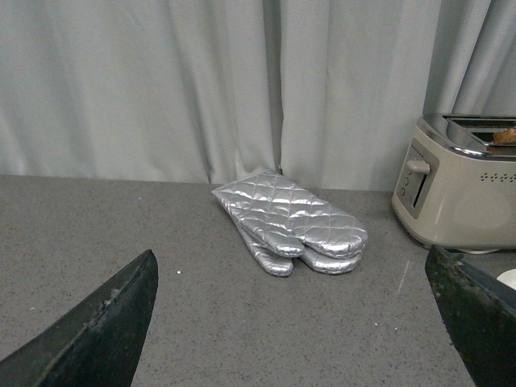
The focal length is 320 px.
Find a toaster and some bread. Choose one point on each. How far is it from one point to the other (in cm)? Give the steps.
Toaster: pixel (454, 197), depth ≈ 47.0 cm
Bread: pixel (505, 136), depth ≈ 50.0 cm
Gap across the image ≈ 13.8 cm
Depth gap = 50.0 - 47.0 = 3.0 cm
Straight-line distance = √(gap across the image² + depth gap²) = √(13.8² + 3.0²) = 14.1 cm
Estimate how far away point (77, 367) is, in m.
0.062
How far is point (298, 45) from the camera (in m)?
0.523
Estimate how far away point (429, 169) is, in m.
0.482
